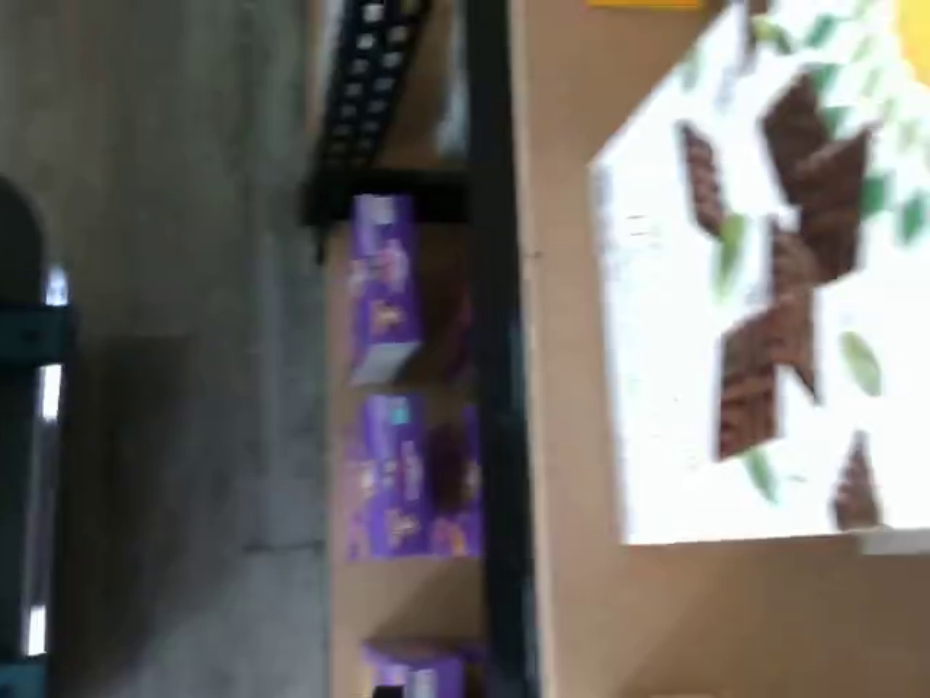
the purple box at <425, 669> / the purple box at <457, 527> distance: 0.157 m
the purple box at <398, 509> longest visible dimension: 0.133 m
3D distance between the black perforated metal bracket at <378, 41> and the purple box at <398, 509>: 0.374 m
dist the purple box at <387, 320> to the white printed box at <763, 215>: 0.561 m
